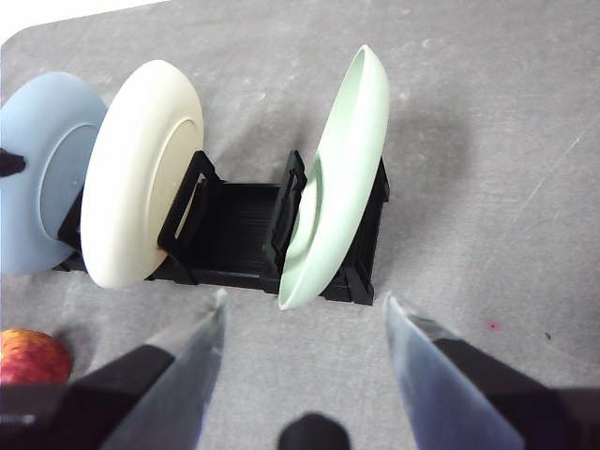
[request] Report the depth value at the apple at column 32, row 356.
(A) 200 millimetres (B) 669 millimetres (C) 110 millimetres (D) 366 millimetres
[reply] D
[request] The apple at column 32, row 356, left of the hand or right of it?
(A) right (B) left
[reply] B
[request] To center the blue plate at column 51, row 119 on the gripper's axis, what sideways and vertical motion is required?
(A) right: 224 millimetres, down: 23 millimetres (B) left: 224 millimetres, up: 23 millimetres (C) left: 224 millimetres, down: 23 millimetres (D) right: 224 millimetres, up: 23 millimetres
[reply] B
[request] Estimate how much forward motion is left before the fingertips draw level with the blue plate at column 51, row 119.
(A) 164 millimetres (B) 266 millimetres (C) 431 millimetres
[reply] B
